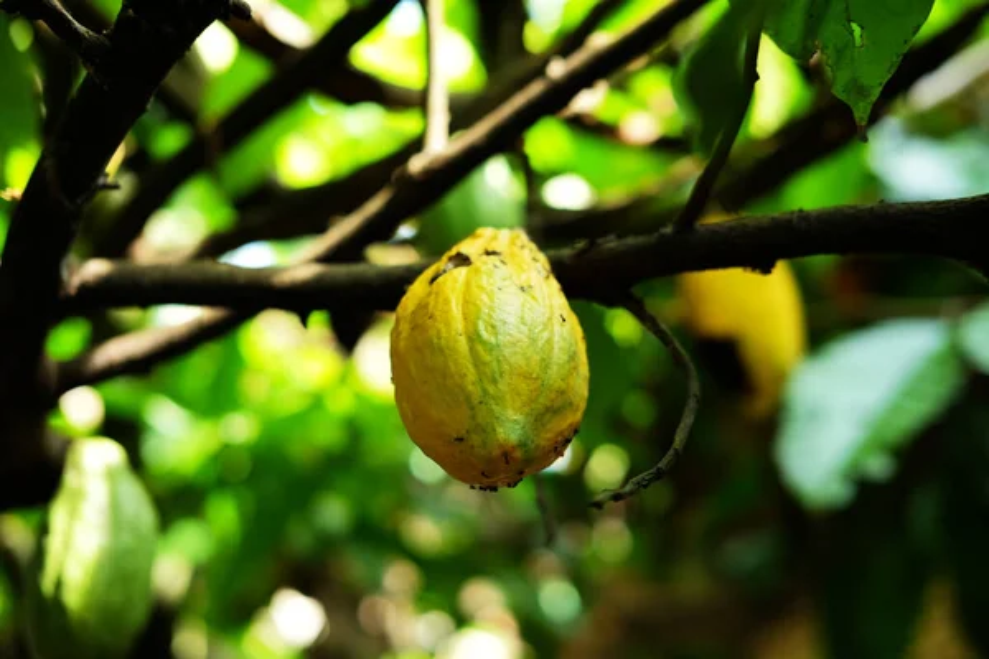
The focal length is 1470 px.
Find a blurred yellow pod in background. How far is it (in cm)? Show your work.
Pixel: (750, 323)
Edges: (707, 219), (787, 378)
Size in pixels = sqrt((787 - 707)^2 + (378 - 219)^2) = 178 px
Physical size: about 13.6 cm
Depth = focal length * physical size / size in pixels = 1470 * 13.6 / 178 = 112.3 cm
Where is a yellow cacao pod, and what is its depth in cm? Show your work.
Pixel: (490, 359)
Edges: (483, 231), (493, 488)
Size in pixels = sqrt((493 - 483)^2 + (488 - 231)^2) = 257 px
Physical size: about 13.1 cm
Depth = focal length * physical size / size in pixels = 1470 * 13.1 / 257 = 74.9 cm
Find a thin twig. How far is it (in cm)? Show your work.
Pixel: (684, 417)
Edges: (650, 485), (668, 330)
Size in pixels = sqrt((668 - 650)^2 + (485 - 330)^2) = 156 px
Physical size: about 7.9 cm
Depth = focal length * physical size / size in pixels = 1470 * 7.9 / 156 = 74.4 cm
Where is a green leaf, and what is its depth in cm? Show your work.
Pixel: (862, 406)
Edges: (785, 483), (946, 323)
Size in pixels = sqrt((946 - 785)^2 + (483 - 323)^2) = 227 px
Physical size: about 17.5 cm
Depth = focal length * physical size / size in pixels = 1470 * 17.5 / 227 = 113.3 cm
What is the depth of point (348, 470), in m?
1.383
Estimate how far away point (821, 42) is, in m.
0.723
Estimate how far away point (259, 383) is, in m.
1.500
